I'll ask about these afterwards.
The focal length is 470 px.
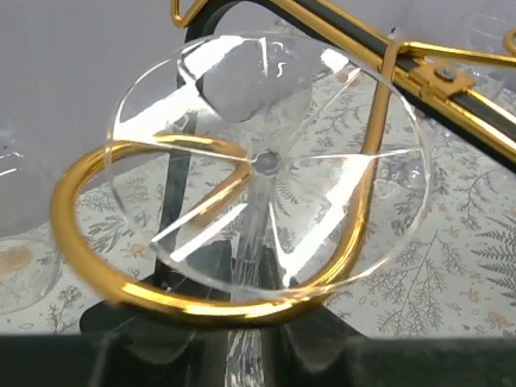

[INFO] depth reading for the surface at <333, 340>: 75 millimetres
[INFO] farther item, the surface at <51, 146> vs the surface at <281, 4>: The surface at <51, 146>
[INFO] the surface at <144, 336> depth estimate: 73 millimetres
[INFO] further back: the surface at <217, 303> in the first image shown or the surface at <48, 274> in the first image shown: The surface at <48, 274> in the first image shown
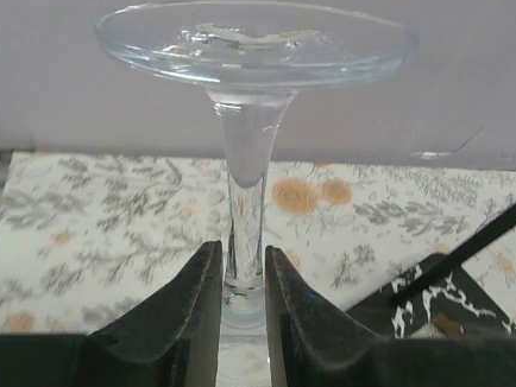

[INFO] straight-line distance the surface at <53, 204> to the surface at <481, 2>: 355 millimetres
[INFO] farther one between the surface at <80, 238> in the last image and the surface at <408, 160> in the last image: The surface at <408, 160> in the last image
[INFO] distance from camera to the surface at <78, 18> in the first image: 386 millimetres
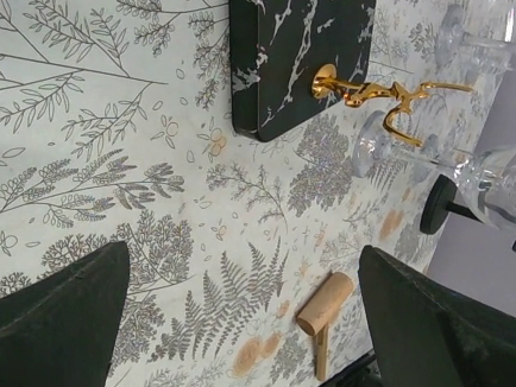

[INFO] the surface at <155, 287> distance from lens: 284 millimetres
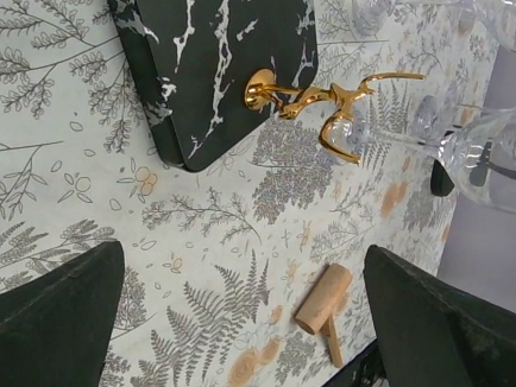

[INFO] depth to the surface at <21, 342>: 82 millimetres
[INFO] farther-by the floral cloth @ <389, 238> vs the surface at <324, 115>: 229 millimetres
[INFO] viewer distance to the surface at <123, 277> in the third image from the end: 337 millimetres
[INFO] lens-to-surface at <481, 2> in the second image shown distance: 340 millimetres
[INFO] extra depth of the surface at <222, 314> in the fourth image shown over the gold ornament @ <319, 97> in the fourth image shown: 95 millimetres
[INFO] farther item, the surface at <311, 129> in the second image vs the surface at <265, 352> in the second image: The surface at <311, 129> in the second image
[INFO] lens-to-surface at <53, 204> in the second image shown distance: 361 millimetres
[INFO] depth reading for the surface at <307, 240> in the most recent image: 438 millimetres
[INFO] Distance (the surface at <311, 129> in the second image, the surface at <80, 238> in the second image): 217 millimetres
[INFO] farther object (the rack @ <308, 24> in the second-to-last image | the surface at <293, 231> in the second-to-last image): The surface at <293, 231> in the second-to-last image
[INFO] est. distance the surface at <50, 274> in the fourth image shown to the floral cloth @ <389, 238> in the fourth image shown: 566 millimetres
